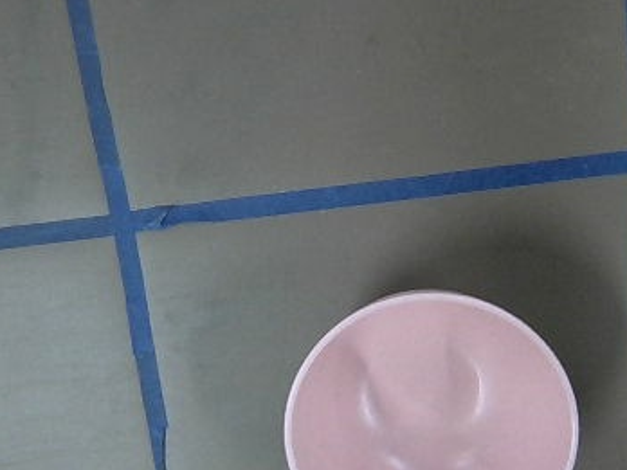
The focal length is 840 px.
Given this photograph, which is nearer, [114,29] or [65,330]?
[114,29]

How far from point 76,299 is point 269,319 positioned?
8.6 centimetres

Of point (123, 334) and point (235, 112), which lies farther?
point (123, 334)

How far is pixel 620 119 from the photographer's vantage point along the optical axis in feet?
1.099

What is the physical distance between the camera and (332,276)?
0.360 meters

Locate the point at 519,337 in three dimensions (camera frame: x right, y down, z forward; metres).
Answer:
(0.082, 0.041, 0.328)

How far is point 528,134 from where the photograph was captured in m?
0.340

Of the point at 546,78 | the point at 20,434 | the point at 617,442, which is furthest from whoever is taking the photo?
the point at 20,434

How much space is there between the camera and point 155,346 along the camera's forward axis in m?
0.376

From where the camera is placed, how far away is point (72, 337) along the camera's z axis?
37.9cm

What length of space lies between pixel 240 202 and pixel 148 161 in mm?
42

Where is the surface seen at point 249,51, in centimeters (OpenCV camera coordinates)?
(-2.6, -7.5, 34.8)

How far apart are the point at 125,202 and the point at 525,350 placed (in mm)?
180

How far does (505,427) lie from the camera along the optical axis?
1.152ft

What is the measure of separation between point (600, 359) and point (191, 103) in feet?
0.673

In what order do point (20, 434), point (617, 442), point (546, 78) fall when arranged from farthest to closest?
1. point (20, 434)
2. point (617, 442)
3. point (546, 78)

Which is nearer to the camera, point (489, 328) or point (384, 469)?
point (489, 328)

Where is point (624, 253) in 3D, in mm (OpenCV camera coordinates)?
(130, 7, 344)

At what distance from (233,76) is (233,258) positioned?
7.7 cm

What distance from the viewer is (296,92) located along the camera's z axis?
34.9 centimetres

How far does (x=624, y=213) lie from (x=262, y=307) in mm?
158

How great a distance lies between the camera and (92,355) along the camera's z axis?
37.9 cm

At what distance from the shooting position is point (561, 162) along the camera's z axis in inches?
13.41
